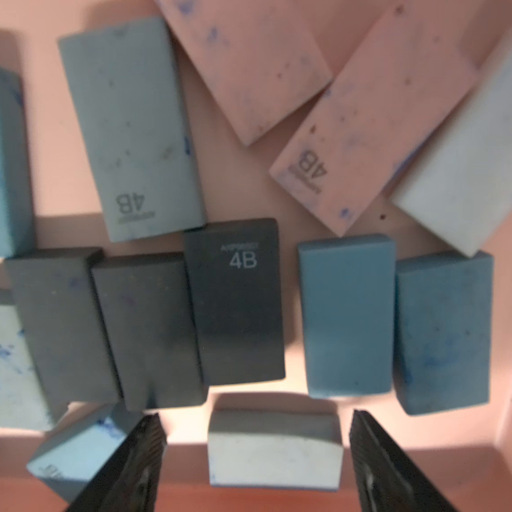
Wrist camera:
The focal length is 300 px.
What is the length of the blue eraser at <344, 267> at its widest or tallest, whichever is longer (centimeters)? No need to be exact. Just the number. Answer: 5
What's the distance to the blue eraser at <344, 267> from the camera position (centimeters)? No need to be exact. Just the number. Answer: 8
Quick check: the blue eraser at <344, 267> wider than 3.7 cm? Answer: No.
